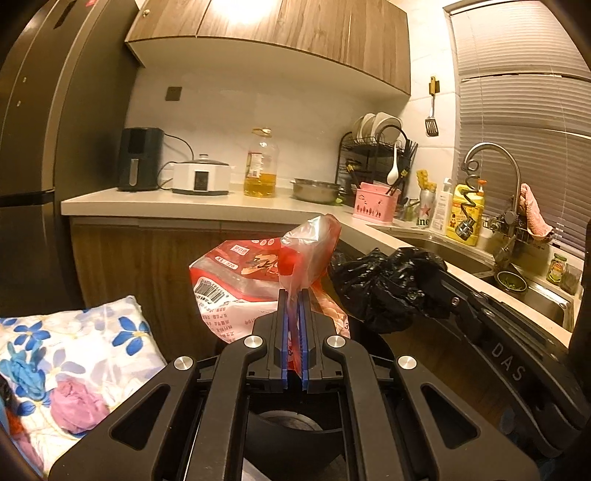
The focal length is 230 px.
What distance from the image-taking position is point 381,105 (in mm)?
1244

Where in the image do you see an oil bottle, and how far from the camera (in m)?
(260, 163), 1.027 m

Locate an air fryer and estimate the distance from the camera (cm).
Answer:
[140, 159], 80.4 cm

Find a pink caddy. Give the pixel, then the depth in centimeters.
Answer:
(374, 202), 78.2 centimeters

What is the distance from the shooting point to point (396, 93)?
1025 mm

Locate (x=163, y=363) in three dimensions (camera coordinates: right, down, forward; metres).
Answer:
(-0.200, 0.186, 0.271)

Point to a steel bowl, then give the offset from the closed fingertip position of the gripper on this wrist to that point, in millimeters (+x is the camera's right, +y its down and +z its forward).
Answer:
(316, 190), offset (111, -296, 1006)

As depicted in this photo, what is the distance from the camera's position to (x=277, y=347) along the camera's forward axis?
0.258 ft

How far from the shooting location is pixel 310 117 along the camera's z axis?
1.243 m

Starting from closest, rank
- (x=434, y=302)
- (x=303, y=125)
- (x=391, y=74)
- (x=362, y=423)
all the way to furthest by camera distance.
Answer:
(x=362, y=423) < (x=434, y=302) < (x=391, y=74) < (x=303, y=125)

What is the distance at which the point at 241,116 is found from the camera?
112.6 cm

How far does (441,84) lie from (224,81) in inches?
46.91

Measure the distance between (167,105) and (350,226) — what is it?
46.63 inches

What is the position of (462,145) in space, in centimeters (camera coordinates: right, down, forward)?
(78.5, -45.0, 78.2)

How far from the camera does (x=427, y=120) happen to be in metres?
0.901

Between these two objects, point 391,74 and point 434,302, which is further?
point 391,74

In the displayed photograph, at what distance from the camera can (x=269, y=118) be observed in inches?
46.32

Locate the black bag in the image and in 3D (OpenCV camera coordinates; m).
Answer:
[383,285], at (0.063, 0.030, 0.150)

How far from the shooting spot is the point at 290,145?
1.263 metres

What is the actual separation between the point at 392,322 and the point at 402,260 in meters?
0.049

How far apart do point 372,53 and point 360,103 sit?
1.442 ft

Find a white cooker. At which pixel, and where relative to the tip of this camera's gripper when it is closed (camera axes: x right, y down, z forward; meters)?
[201,179], offset (-0.386, -0.293, 0.739)

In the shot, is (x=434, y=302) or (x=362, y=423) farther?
(x=434, y=302)
